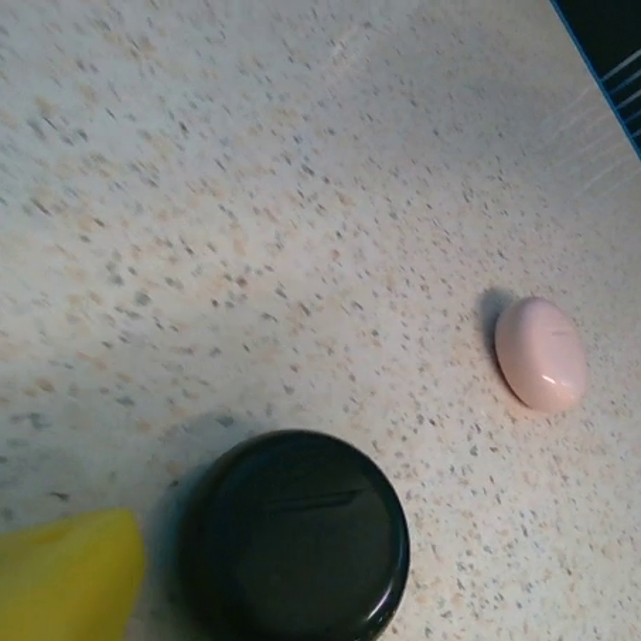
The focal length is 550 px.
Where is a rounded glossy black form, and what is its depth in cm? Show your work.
Pixel: (295, 534)
Endpoints: (178, 554), (408, 554)
Apparent size = 408 - 178 = 230 px
Real size ≈ 4.9 cm
Distance from the camera = focal length × real size / apparent size = 550 × 4.9 / 230 = 11.7 cm
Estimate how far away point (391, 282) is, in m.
0.199
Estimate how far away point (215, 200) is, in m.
0.158
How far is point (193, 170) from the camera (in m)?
0.156
